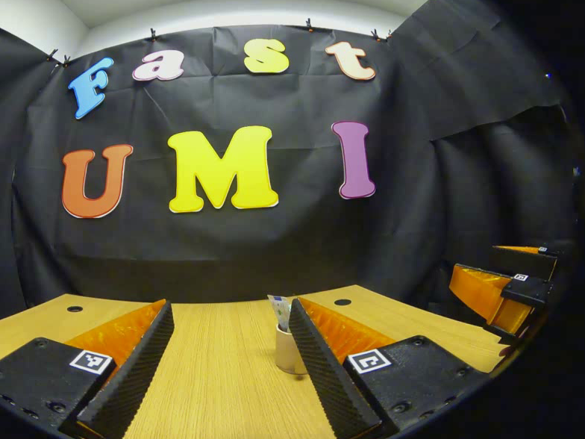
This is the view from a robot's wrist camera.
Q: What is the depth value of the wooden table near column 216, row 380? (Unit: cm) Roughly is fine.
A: 28 cm
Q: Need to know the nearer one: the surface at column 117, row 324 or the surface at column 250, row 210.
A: The surface at column 117, row 324
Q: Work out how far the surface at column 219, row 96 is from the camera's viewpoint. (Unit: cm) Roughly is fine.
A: 60 cm
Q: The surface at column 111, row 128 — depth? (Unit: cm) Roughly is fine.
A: 51 cm
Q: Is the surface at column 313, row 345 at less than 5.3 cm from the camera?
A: No
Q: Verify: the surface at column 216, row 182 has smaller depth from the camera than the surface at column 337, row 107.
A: Yes
